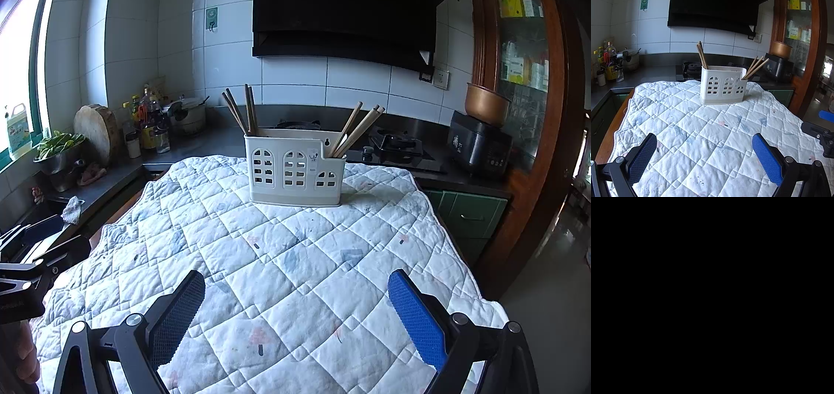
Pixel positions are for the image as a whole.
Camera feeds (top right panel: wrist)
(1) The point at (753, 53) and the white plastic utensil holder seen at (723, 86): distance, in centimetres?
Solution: 107.7 cm
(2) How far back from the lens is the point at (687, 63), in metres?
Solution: 0.974 m
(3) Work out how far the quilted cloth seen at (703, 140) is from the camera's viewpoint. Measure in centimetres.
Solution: 31.2 cm
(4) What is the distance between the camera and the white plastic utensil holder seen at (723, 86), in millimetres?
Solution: 459 mm
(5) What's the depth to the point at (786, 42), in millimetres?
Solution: 1110 mm
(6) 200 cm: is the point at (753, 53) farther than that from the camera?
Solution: No
